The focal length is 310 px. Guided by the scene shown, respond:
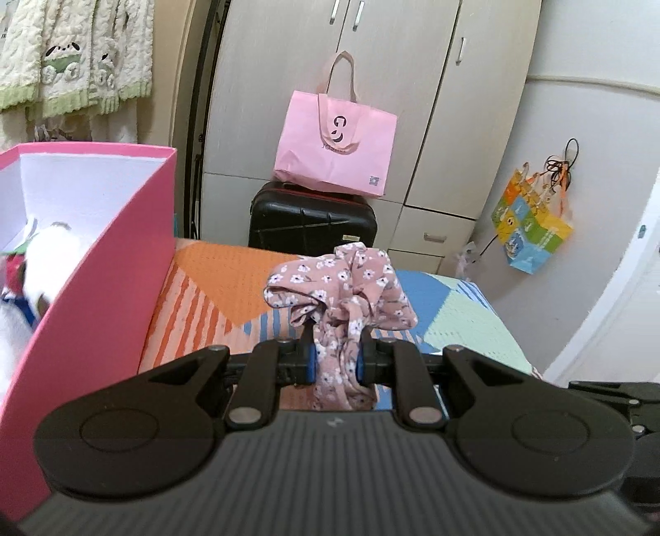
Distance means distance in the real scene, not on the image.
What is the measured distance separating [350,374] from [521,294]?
93.5 cm

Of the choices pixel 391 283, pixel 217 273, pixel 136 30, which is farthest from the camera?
pixel 136 30

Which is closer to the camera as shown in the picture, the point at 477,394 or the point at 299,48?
the point at 477,394

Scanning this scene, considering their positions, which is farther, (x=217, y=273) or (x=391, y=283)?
(x=217, y=273)

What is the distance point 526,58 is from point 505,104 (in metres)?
0.22

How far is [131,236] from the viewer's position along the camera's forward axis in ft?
0.49

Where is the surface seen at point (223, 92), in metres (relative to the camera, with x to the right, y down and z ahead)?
(-0.328, -0.487, 0.789)

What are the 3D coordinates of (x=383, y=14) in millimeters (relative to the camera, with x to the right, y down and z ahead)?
(151, -724, 710)

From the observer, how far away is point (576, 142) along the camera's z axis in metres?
0.65

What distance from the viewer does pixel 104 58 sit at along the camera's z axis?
0.55 meters

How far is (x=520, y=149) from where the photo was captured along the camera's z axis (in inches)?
36.21

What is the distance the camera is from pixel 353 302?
5.05 inches

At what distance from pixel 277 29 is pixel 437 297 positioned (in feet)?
2.77

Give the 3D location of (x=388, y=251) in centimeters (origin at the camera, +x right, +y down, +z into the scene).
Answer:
(21.1, -1.3, 116.2)

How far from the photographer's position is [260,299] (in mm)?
264

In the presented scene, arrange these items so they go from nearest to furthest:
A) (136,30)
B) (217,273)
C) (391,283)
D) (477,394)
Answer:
(477,394) < (391,283) < (217,273) < (136,30)

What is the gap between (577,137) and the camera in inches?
25.26

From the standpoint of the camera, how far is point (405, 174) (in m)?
1.00

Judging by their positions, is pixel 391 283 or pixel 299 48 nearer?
pixel 391 283

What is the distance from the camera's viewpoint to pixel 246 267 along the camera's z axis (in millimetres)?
299

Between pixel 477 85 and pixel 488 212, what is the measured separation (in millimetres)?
491

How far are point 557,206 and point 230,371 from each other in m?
0.90

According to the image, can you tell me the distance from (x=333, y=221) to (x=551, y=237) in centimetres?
59.8
